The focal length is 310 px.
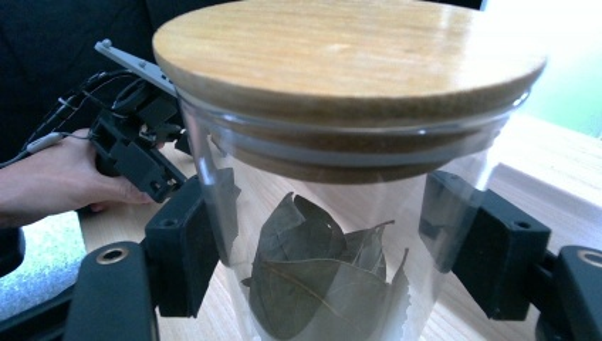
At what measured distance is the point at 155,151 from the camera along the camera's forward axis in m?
0.28

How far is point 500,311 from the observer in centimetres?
7.4

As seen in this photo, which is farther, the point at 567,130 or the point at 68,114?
the point at 567,130

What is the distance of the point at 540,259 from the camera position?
2.76 inches

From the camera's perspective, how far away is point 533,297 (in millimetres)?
70

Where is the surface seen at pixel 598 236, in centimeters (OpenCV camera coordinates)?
(27.4, 6.0, 28.1)

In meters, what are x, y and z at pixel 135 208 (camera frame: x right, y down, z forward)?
(-0.171, 0.039, 0.319)

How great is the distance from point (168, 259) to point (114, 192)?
23.9cm

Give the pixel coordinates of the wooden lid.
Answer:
(348, 57)

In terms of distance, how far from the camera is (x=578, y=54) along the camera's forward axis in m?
1.32

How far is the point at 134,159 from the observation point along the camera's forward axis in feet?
0.85

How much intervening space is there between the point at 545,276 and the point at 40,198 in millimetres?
321

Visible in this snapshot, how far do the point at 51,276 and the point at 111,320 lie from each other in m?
1.32

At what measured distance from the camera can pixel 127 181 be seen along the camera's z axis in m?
0.28

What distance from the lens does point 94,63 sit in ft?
3.06

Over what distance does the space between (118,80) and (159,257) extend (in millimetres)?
278

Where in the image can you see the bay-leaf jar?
(334, 213)

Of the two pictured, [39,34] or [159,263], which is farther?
[39,34]

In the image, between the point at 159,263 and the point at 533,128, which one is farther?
the point at 533,128
